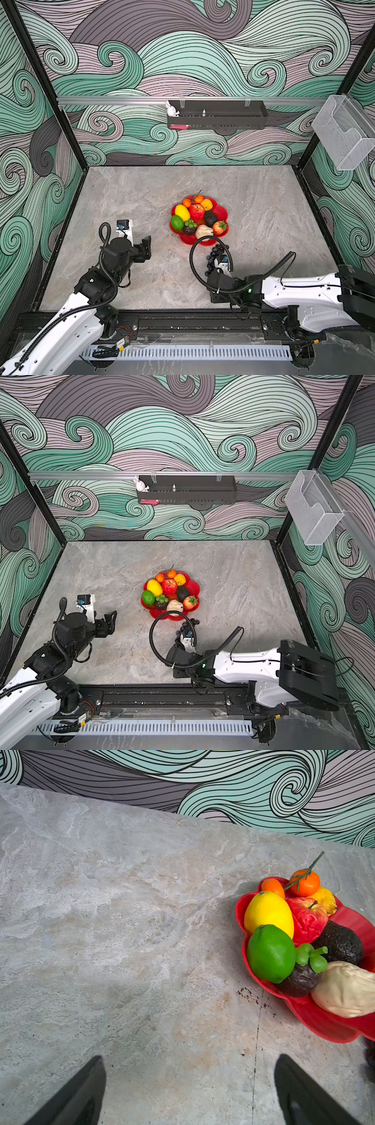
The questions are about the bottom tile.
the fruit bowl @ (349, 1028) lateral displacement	19 centimetres to the right
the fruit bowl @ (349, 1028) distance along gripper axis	11 centimetres
